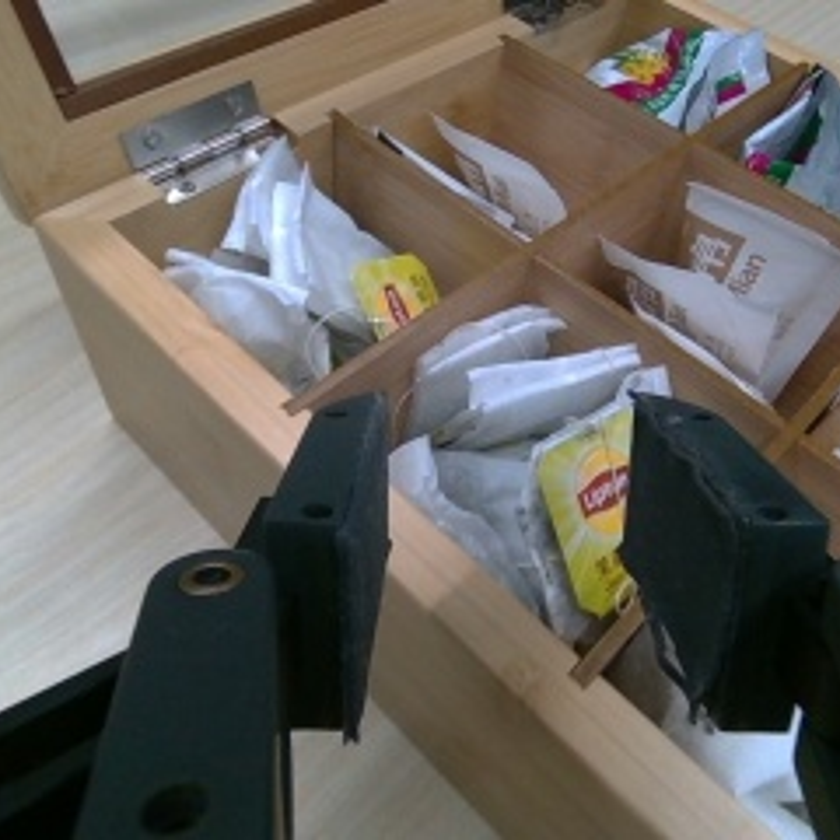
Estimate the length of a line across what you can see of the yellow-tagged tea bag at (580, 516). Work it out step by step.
Actual size ≈ 3.3 cm
Opposite edges: (579, 606), (583, 421)
Size in pixels = √((583 − 579)² + (606 − 421)²) = 185 px
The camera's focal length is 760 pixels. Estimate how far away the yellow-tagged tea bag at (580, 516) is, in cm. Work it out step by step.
Distance from the camera = focal length × actual size ÷ size in pixels = 760 × 3.3 ÷ 185 = 13.6 cm
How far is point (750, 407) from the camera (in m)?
0.156
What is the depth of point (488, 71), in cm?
23.8
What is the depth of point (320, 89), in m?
0.209
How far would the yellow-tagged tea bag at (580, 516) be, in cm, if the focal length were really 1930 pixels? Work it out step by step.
Distance from the camera = focal length × actual size ÷ size in pixels = 1930 × 3.3 ÷ 185 = 34.4 cm
